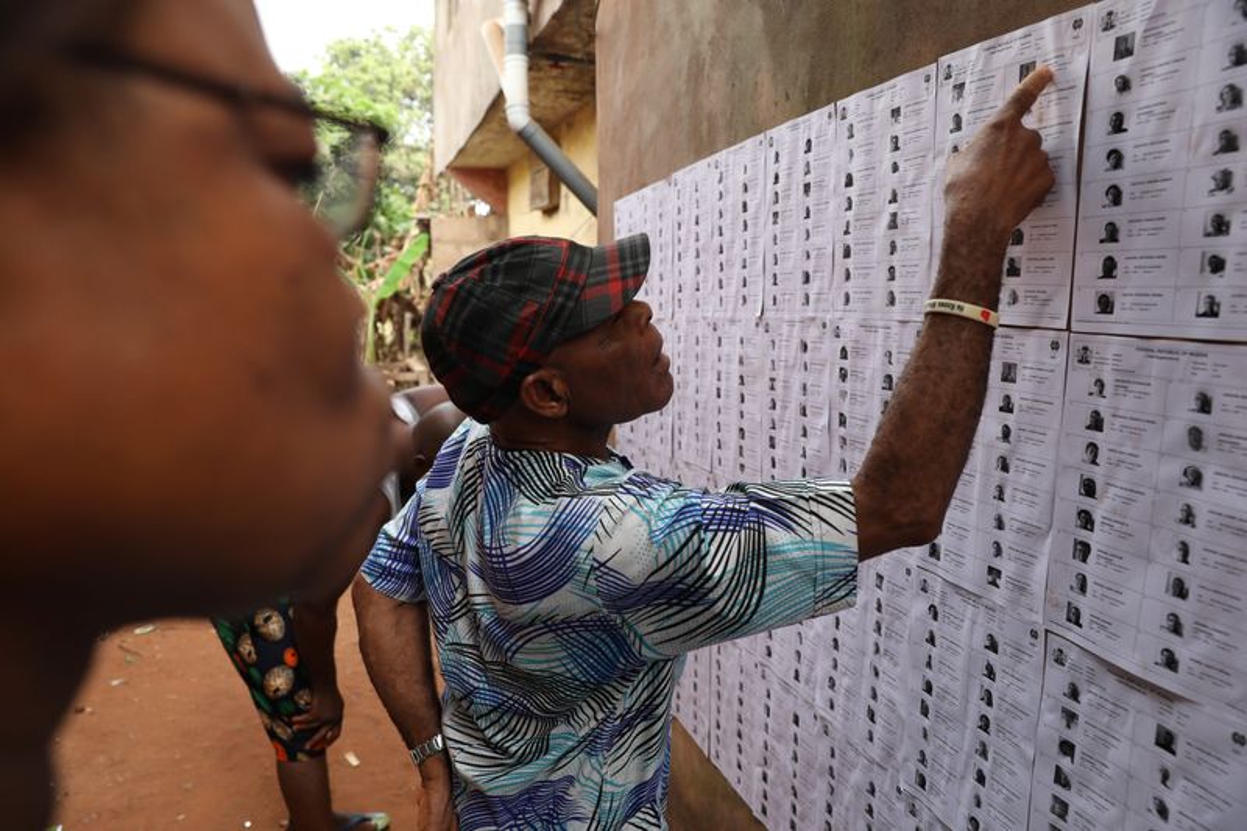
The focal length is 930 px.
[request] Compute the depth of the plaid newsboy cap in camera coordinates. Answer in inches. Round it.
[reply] About 34 inches
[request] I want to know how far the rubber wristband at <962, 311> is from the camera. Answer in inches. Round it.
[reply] About 31 inches
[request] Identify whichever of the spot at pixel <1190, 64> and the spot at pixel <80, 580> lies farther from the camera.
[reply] The spot at pixel <1190, 64>
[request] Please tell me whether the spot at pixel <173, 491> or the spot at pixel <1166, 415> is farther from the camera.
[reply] The spot at pixel <1166, 415>
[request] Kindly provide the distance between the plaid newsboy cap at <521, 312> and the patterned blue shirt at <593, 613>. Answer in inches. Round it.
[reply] About 11 inches
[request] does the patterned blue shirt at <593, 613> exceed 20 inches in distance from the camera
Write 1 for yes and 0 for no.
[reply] 1
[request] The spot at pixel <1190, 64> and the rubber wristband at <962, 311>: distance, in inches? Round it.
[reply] About 10 inches
